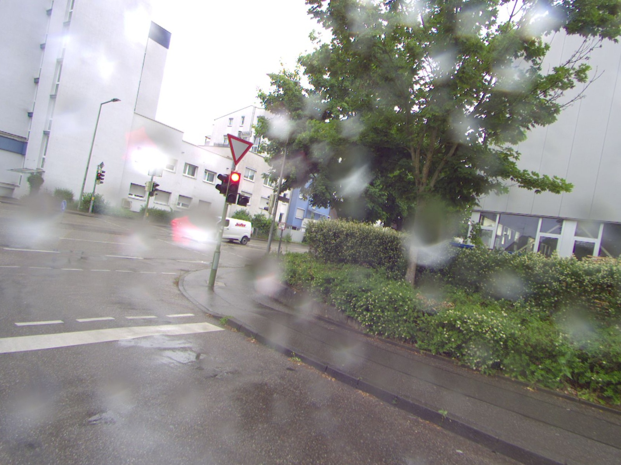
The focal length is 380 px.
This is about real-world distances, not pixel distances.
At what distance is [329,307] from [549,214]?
38.7 feet

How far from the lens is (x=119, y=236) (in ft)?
67.8

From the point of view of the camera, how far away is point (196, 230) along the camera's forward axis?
2939 centimetres

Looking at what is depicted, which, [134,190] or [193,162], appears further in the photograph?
[193,162]

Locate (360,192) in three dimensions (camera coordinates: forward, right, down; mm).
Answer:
(15659, 2039, -1554)

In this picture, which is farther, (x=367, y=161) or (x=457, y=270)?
(x=367, y=161)

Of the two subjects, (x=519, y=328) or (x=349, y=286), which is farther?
(x=349, y=286)

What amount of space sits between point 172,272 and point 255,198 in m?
35.2

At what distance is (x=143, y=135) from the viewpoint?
35.9m

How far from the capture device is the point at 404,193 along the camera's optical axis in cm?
878

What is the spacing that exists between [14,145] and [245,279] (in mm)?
30125

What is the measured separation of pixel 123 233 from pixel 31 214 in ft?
19.1

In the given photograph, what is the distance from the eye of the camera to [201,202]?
42.6 m

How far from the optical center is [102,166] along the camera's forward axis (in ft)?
97.5

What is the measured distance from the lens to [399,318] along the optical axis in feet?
21.8

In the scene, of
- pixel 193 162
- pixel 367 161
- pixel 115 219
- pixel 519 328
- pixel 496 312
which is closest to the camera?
pixel 519 328

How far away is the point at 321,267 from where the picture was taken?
954 centimetres

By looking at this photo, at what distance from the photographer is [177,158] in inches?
1540

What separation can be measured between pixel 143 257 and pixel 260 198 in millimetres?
32929

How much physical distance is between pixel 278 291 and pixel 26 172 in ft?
107

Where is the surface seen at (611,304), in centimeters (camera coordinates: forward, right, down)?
(594, 476, 109)

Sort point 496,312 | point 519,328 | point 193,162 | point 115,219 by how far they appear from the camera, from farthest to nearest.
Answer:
point 193,162
point 115,219
point 496,312
point 519,328

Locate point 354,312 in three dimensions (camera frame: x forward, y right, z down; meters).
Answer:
(7.27, 0.85, 1.48)
